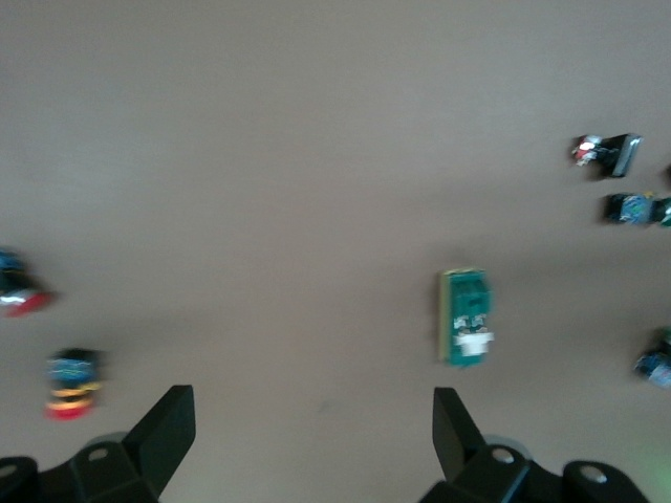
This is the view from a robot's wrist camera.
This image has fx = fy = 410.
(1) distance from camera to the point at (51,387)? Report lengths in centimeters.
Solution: It's 48.0 centimeters away.
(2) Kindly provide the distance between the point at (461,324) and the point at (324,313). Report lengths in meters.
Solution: About 0.167 meters.
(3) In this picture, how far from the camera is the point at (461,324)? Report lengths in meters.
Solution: Depth: 0.487 meters.
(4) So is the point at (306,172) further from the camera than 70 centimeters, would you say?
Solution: no
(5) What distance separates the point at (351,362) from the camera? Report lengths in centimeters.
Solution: Its depth is about 52.3 centimeters.
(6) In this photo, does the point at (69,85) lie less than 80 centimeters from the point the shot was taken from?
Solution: yes
